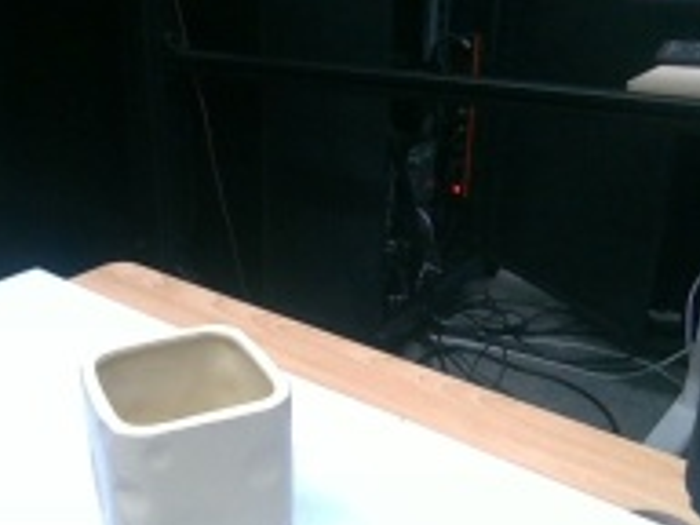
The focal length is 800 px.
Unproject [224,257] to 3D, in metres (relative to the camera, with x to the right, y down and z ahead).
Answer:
(-0.271, -0.012, 1.677)

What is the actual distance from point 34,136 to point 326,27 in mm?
606

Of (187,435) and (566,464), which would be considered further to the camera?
(566,464)

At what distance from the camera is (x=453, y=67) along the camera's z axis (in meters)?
2.131

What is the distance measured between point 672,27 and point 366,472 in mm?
1609

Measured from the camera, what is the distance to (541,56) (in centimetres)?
202.0

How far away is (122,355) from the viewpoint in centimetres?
36.1

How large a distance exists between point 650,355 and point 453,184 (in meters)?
0.645

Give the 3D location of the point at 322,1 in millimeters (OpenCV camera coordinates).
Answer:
(-59, -507, 1570)

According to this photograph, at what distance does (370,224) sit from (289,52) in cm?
39.3

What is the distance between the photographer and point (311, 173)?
166.7 cm

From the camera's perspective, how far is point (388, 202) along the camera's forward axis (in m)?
1.877

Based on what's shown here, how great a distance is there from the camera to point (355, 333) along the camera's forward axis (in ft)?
5.894

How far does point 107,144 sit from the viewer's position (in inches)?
61.49

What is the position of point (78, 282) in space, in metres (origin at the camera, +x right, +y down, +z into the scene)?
(-0.259, 0.019, 0.727)

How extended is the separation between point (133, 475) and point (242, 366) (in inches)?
3.42

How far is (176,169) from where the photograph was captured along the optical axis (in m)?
1.572

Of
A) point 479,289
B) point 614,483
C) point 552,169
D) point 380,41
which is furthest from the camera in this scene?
point 479,289

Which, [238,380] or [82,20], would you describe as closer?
[238,380]

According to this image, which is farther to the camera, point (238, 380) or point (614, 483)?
point (614, 483)

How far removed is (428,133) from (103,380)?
1867 mm

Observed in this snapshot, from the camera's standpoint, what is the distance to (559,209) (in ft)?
6.482

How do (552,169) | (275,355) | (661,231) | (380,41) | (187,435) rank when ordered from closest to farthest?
(187,435), (275,355), (380,41), (661,231), (552,169)
